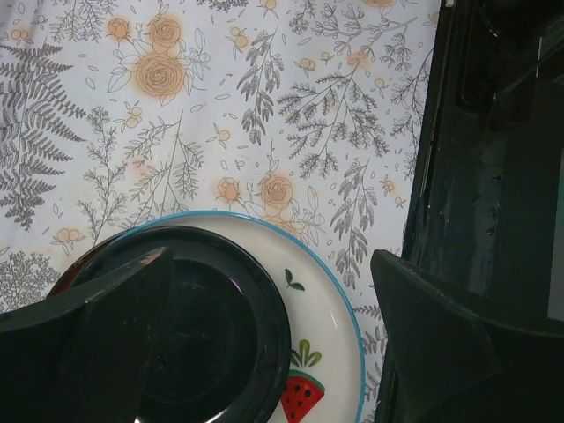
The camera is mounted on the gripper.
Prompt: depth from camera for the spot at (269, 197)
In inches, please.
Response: 11.3 inches

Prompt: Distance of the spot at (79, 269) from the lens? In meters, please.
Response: 0.240 meters

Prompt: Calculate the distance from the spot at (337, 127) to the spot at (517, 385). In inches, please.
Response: 10.4 inches

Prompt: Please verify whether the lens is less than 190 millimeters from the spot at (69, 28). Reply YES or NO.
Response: NO

